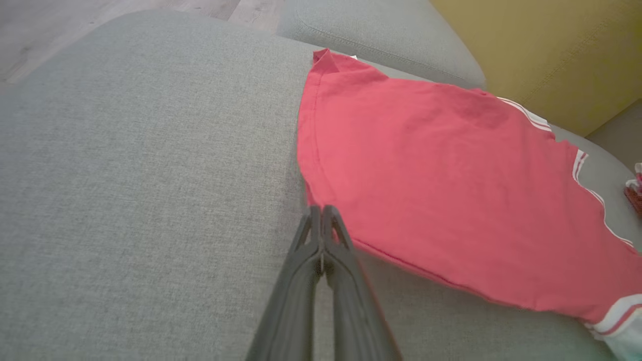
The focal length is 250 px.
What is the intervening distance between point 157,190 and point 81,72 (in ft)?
0.56

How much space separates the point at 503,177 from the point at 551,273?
115 mm

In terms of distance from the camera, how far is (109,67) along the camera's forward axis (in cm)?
23.8

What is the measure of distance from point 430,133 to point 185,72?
0.932 feet

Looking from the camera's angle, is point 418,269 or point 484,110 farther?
point 484,110

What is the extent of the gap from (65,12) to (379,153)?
4.366ft

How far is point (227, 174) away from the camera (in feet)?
0.65

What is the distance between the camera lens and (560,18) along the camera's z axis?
518mm

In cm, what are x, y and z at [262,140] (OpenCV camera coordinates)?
(-5.4, -4.7, 22.6)

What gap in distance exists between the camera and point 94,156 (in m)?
0.18

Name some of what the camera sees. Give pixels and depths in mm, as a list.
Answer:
- yellow backrest [541, 50]: 555 mm
- garment [441, 191]: 246 mm

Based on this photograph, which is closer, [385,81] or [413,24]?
[385,81]

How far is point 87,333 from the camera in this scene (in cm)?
12.8

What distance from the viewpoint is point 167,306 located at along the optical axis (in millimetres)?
145

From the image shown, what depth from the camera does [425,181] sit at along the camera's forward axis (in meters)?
0.25

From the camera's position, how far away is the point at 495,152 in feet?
1.01

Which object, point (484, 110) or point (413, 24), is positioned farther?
point (413, 24)

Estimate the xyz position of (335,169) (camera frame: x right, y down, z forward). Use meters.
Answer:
(0.013, -0.020, 0.223)
